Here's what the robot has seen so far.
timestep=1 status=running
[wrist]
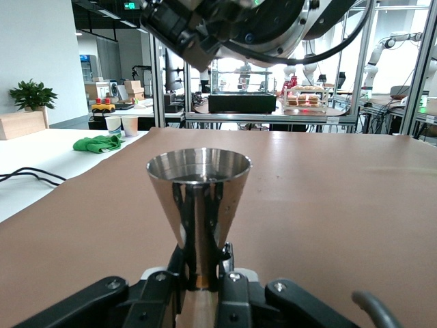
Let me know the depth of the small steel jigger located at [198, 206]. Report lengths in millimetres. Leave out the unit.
109
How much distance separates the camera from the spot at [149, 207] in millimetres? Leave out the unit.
535
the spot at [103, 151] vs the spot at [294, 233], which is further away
spot at [103, 151]
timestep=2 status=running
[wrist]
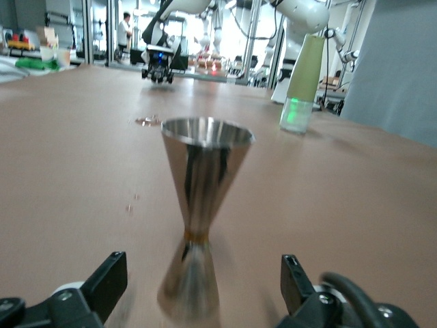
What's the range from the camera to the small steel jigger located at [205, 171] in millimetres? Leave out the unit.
161
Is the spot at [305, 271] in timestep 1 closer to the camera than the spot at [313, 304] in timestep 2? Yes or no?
no
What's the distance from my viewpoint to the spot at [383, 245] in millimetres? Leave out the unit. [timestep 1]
419
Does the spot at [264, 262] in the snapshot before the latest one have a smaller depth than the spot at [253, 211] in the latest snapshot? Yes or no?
no
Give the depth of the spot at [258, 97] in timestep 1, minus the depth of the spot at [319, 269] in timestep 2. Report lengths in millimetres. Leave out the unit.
1653
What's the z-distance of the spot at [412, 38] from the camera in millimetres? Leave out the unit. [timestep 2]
1433
